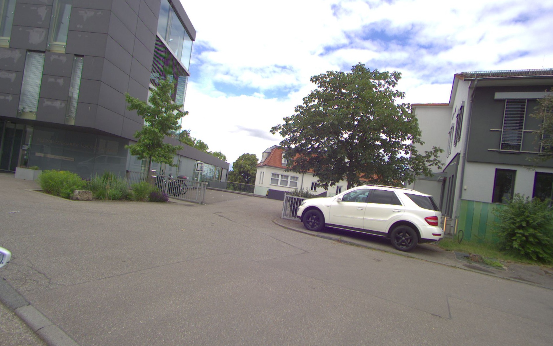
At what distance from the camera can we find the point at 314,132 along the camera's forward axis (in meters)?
12.0

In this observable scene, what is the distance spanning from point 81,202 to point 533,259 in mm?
14766

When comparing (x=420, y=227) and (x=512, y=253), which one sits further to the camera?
(x=512, y=253)

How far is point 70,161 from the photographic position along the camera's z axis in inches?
653

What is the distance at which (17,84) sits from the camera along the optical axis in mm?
13596

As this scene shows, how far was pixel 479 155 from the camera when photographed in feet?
46.2

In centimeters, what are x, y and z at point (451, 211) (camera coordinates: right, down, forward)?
(892, 149, 1456)

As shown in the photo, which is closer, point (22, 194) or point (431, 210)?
point (431, 210)

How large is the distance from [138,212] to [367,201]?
7.14 m

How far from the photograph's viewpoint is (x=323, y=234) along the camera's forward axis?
29.9 ft

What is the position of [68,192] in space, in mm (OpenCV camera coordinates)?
(-6938, 384, 9403)

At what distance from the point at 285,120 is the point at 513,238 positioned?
10.2m

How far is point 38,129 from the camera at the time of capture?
54.4 feet

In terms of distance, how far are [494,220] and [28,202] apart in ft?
52.6

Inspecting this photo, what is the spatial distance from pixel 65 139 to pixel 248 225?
543 inches

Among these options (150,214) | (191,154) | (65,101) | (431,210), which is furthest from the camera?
(191,154)

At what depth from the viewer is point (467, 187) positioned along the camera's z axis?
46.8ft

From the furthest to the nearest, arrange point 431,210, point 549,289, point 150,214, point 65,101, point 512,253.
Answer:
point 65,101 > point 512,253 > point 150,214 > point 431,210 > point 549,289

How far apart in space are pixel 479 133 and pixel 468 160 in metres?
1.36

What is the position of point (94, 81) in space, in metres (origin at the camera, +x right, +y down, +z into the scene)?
(-8.51, -4.41, 13.19)

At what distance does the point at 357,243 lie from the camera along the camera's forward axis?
327 inches

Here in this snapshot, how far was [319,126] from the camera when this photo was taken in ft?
42.4

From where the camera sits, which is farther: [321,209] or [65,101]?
[65,101]
